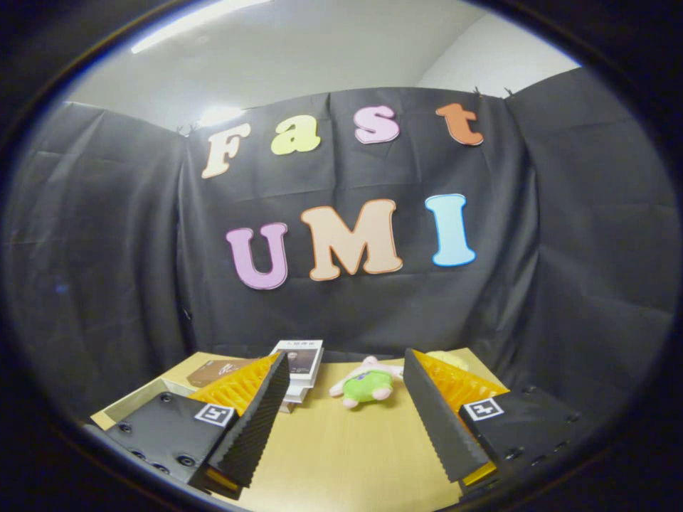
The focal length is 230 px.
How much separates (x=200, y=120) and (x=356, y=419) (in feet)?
6.305

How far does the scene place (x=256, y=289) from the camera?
1012 millimetres

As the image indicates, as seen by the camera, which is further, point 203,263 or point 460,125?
point 203,263

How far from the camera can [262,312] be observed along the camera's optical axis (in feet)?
3.292

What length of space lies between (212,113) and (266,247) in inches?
46.13

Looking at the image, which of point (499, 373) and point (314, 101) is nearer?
point (499, 373)

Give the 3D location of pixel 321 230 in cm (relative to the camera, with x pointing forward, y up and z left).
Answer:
(93.3, 11.7, 7.9)

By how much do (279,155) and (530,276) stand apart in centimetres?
126.9

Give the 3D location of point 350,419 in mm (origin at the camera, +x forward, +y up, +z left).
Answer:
(442, -465, -18)

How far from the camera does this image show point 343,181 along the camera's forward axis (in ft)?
2.998

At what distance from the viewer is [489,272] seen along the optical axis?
78.4 centimetres

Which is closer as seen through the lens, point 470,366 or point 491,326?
point 470,366

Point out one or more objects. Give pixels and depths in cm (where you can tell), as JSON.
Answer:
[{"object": "storage box", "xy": [133, 403]}, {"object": "light wooden table", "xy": [343, 462]}, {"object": "plush toy", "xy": [366, 384], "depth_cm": 49.6}]

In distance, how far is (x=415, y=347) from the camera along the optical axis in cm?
84.5

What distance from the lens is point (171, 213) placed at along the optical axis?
3.247ft

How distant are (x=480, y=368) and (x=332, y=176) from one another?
982mm

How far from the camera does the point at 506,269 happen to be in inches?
30.66

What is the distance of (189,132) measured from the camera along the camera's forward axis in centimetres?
108.7
